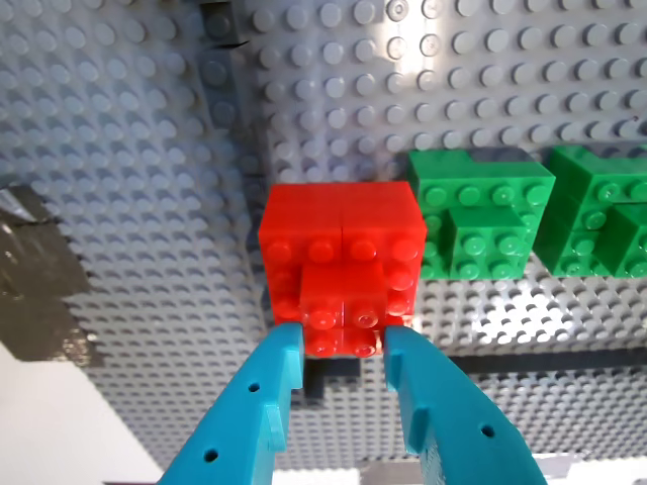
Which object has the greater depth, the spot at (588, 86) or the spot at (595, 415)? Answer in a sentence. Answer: The spot at (595, 415) is further away.
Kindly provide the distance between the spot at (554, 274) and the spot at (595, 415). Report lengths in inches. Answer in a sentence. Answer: It's about 5.0 in.
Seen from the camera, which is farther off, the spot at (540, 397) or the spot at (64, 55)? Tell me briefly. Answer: Probably the spot at (540, 397).
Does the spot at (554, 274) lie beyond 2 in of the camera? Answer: Yes
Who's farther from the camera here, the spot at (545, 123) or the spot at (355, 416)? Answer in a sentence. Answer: That's the spot at (355, 416).
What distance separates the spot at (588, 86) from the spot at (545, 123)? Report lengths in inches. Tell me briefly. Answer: Best guess: 0.5 in.
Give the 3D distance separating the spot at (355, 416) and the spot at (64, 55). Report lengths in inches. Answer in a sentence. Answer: The distance is about 7.0 in.
